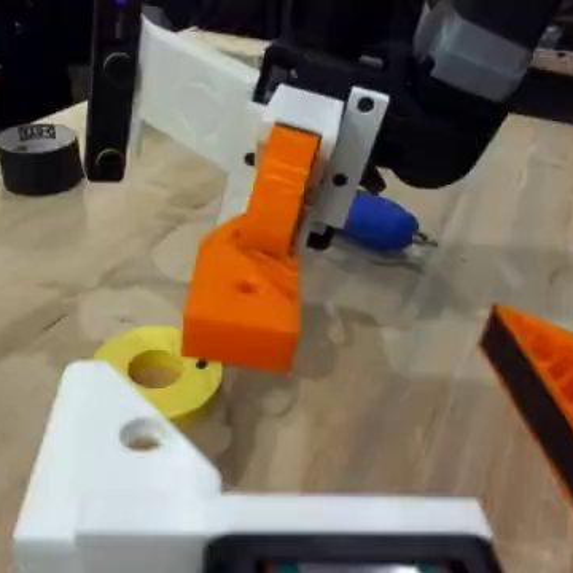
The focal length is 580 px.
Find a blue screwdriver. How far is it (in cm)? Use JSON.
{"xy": [381, 223], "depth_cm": 51.7}
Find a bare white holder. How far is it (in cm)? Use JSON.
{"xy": [129, 462], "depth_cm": 12.8}
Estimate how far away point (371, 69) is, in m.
0.286
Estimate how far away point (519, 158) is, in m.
0.739
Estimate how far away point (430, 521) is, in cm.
10.1
